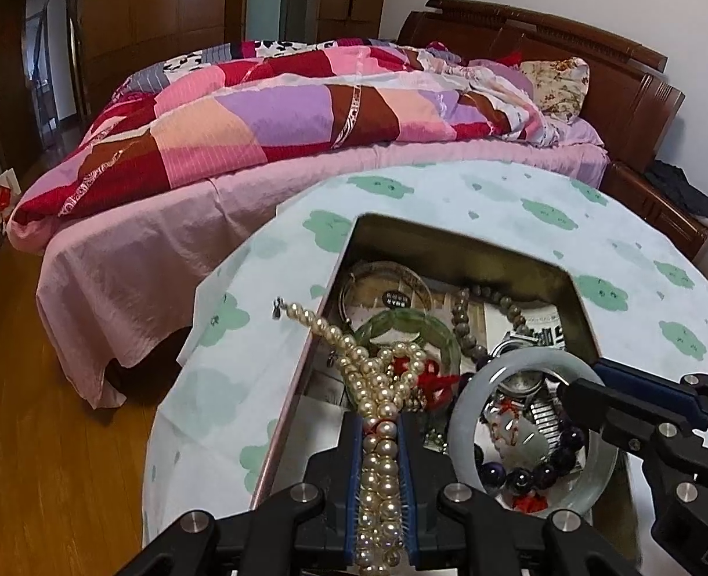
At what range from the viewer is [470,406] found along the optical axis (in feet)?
0.377

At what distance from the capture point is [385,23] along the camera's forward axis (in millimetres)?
2728

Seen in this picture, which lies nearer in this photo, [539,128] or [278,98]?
[278,98]

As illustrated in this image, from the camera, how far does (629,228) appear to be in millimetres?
359

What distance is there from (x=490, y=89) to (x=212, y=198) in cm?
109.2

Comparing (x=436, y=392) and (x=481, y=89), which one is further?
(x=481, y=89)

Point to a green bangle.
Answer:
(407, 326)

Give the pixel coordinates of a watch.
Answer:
[523,378]

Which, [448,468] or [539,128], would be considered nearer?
[448,468]

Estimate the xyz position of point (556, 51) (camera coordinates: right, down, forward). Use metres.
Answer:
(0.989, -1.257, 1.308)

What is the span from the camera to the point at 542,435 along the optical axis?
6.01 inches

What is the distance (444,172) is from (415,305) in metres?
0.223

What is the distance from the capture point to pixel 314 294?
223 mm

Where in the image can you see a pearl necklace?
[367, 360]

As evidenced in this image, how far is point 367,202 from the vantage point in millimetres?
315

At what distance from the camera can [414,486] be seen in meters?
0.078

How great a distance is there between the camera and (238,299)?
0.711 feet

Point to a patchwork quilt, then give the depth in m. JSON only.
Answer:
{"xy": [314, 122], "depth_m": 0.735}

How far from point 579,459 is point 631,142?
1637 millimetres

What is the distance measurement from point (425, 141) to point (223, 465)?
3.002ft

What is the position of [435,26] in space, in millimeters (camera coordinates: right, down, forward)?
(529, -1885, 1989)

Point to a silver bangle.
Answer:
(390, 279)

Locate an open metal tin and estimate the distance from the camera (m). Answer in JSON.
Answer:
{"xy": [465, 244], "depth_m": 0.220}
